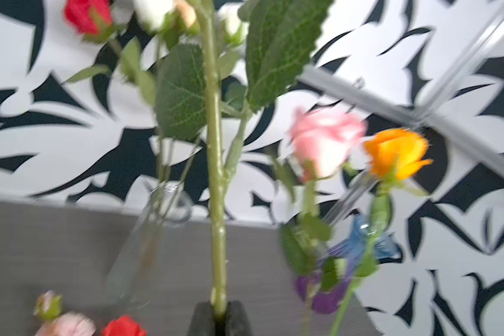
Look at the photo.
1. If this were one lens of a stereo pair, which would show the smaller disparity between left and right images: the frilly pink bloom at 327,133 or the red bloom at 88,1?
The red bloom
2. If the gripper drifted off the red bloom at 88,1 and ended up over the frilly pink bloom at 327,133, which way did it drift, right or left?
Right
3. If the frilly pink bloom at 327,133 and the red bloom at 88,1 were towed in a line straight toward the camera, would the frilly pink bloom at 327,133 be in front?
Yes
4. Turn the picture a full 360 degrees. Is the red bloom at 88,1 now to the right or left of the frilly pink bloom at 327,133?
Left
